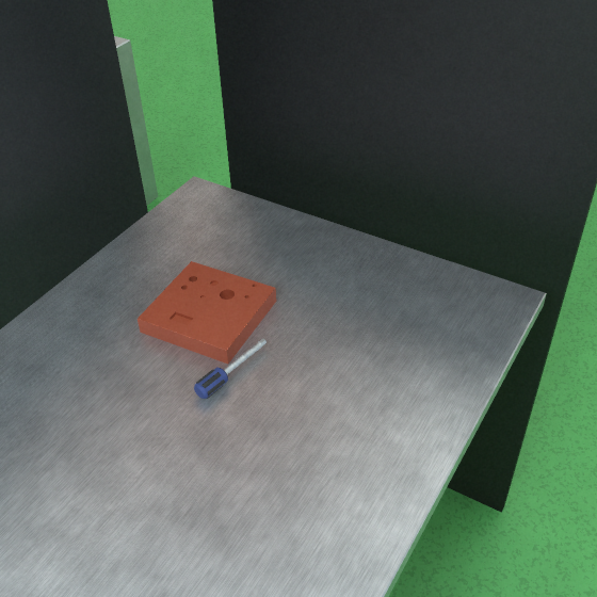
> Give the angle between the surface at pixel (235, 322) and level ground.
0 degrees
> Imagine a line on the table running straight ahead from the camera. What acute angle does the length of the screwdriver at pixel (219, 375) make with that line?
43 degrees
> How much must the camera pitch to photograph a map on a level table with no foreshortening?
48 degrees
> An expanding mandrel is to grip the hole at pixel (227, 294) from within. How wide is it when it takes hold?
2 centimeters
